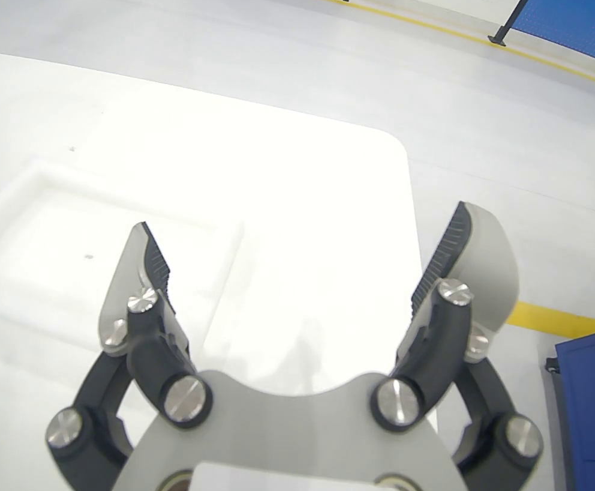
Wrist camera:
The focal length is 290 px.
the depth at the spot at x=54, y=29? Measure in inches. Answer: Around 58.0in.
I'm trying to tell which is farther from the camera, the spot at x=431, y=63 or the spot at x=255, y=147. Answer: The spot at x=431, y=63 is further.
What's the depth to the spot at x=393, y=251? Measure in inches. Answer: The spot at x=393, y=251 sits about 14.8in away.
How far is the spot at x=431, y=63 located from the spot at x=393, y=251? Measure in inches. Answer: approx 87.3in
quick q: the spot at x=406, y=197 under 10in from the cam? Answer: No
